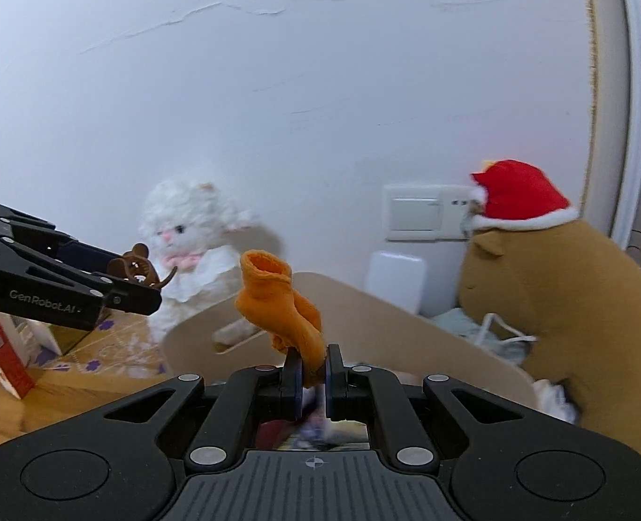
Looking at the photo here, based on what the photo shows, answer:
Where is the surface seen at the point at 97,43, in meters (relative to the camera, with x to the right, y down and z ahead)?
(-0.332, -0.333, 0.377)

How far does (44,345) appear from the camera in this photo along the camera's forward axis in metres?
0.437

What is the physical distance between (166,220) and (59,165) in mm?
274

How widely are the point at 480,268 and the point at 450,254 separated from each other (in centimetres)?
11.7

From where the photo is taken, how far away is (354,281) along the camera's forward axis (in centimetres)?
58.1

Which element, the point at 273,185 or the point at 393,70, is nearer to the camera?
the point at 393,70

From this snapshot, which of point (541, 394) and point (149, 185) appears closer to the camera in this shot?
point (541, 394)

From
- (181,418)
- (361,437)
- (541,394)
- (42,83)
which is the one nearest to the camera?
(181,418)

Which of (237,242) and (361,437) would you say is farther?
(237,242)

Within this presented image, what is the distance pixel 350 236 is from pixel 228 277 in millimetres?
203

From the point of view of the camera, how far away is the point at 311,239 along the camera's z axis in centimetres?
54.2

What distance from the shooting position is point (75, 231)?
1.680 feet

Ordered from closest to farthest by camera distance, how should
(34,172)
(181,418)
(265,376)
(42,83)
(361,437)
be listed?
(181,418) → (265,376) → (361,437) → (42,83) → (34,172)

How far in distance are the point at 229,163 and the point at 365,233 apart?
0.230 meters

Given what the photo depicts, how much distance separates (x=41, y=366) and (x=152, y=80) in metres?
0.464

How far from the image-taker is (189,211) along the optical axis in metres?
0.412

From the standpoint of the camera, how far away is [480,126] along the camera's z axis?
465mm

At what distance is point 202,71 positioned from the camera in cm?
41.8

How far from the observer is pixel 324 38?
406 millimetres

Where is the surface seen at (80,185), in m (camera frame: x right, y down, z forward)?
(-0.396, -0.129, 0.476)

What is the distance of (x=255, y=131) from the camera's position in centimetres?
46.3

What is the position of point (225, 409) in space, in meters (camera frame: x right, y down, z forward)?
(-0.022, 0.034, 0.073)

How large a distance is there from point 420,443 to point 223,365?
33.5 centimetres
